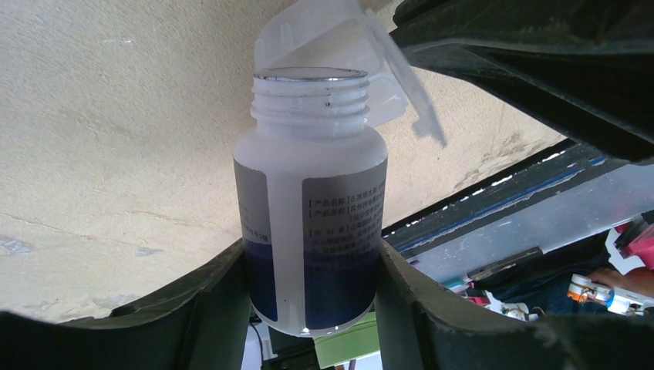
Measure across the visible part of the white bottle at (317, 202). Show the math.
Real size ~ 4.5 cm
Edge pixels: (239, 202), (382, 202)
Size in pixels = 382 - 239 = 143 px
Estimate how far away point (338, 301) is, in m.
0.108
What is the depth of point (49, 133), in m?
0.131
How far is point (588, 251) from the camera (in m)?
0.878
